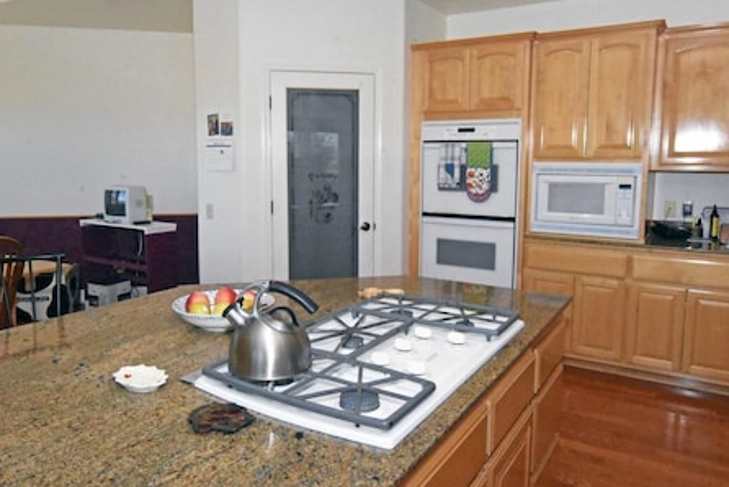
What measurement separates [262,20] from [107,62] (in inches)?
88.3

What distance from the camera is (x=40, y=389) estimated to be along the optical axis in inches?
49.4

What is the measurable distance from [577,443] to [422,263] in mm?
1641

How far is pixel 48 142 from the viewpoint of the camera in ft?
16.1

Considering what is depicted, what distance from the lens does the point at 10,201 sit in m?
4.88

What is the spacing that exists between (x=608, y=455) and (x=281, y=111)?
2.74 m

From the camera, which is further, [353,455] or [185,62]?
[185,62]

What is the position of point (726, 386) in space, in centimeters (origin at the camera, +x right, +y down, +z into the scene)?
(215, 85, 336)

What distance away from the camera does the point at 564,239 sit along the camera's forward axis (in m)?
3.64

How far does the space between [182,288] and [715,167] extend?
3.11 meters

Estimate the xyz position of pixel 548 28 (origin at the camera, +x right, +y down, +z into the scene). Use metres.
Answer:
(1.36, -1.59, 4.02)

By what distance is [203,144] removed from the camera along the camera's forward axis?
148 inches

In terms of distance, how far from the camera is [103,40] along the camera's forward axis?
16.1 feet

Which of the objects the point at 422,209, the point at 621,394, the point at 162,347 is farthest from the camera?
the point at 422,209

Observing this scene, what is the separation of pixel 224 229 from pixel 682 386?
3130 millimetres

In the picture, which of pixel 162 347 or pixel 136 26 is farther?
pixel 136 26

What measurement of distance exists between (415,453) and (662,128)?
3.15 meters

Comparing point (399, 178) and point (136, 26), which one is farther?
point (136, 26)

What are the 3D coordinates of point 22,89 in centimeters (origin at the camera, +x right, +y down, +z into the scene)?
(-309, -139, 480)

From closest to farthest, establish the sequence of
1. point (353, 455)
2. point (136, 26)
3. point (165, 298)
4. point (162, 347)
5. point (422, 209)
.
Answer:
point (353, 455), point (162, 347), point (165, 298), point (422, 209), point (136, 26)

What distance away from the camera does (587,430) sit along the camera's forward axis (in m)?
2.94

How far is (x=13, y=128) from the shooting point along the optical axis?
4.81 m

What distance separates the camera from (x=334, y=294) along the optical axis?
210cm
